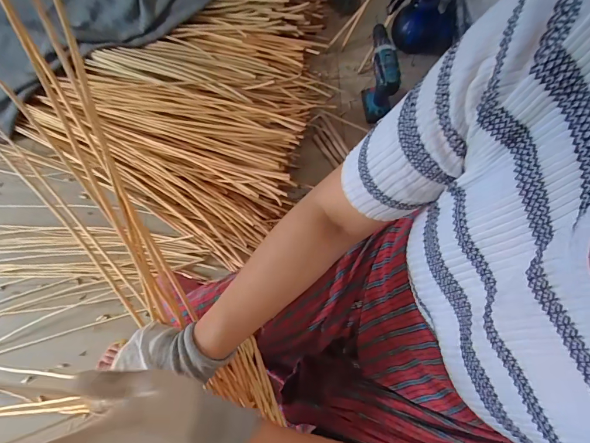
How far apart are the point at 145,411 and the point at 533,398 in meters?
0.293

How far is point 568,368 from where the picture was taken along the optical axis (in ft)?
0.670

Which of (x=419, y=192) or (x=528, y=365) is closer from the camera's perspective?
(x=528, y=365)

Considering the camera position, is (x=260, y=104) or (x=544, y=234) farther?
(x=260, y=104)

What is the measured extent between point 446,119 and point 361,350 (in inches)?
15.83

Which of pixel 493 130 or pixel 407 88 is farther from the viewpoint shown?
pixel 407 88

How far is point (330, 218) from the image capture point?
362mm

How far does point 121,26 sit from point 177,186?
21.74 inches

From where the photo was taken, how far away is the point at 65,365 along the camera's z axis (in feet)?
2.934

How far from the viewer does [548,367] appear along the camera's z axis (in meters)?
0.216

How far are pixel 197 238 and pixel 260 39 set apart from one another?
0.623 m

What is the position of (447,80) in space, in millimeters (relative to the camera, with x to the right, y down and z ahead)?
(105, -97, 233)

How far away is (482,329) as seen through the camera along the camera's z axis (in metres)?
0.263

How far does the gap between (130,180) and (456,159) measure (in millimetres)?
953

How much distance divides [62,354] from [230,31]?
1029 millimetres

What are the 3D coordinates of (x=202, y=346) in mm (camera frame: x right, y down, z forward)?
(-99, 133, 360)

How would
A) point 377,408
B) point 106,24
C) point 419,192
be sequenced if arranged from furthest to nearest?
point 106,24, point 377,408, point 419,192

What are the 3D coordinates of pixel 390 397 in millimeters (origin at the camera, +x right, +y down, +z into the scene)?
(141, 258, 496)

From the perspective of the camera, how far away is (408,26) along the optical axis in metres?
0.945

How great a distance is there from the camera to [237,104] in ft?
3.121

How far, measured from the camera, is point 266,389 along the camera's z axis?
47.9cm

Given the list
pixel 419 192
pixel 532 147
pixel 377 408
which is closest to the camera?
pixel 532 147

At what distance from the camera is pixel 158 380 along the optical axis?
1.007 feet
